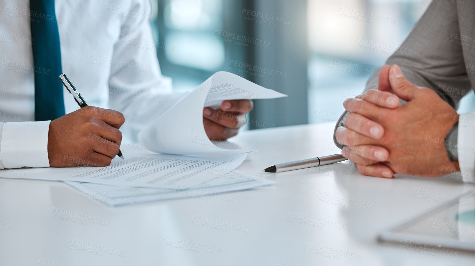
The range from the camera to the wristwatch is 48.7 cm.
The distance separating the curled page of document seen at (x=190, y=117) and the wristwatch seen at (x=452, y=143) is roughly 30.4 cm.
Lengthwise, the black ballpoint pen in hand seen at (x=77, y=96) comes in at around 14.3 cm.
